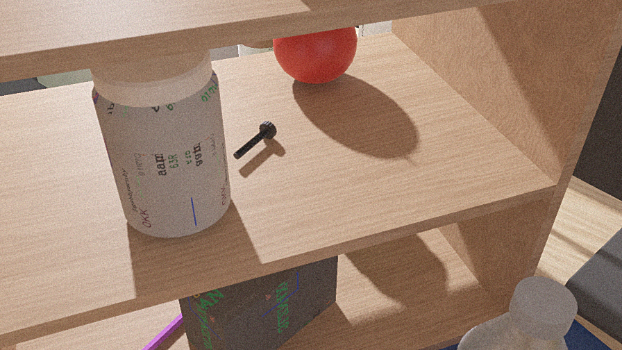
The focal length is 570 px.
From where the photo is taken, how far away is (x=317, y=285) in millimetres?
487

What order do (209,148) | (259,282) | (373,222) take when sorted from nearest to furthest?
1. (209,148)
2. (373,222)
3. (259,282)

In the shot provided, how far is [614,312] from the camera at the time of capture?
20.64 inches

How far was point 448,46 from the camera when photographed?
20.01 inches

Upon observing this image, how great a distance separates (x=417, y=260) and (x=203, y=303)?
232 mm

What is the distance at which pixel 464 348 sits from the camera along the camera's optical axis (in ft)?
1.076

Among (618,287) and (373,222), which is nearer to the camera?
(373,222)

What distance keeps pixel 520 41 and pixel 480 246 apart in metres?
0.199

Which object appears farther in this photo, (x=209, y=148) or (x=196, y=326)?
(x=196, y=326)

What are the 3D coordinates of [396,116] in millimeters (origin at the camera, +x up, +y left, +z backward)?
(49, -72, -481)

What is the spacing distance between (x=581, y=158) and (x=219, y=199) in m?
0.370

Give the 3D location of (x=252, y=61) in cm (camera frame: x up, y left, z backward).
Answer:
(11.0, 5.7, -55.3)

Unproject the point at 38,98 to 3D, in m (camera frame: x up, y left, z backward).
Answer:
(0.066, 0.237, -0.499)

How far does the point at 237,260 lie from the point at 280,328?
144mm

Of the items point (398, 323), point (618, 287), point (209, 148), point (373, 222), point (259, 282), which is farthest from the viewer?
point (618, 287)

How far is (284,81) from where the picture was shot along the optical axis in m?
0.524

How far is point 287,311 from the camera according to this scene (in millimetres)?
470

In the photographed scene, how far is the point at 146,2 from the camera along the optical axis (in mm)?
267

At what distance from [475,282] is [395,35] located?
26.2 cm

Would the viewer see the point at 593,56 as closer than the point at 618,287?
Yes

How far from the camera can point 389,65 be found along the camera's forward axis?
54.8 cm

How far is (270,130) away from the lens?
0.447 meters

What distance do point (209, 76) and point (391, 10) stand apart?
110 millimetres
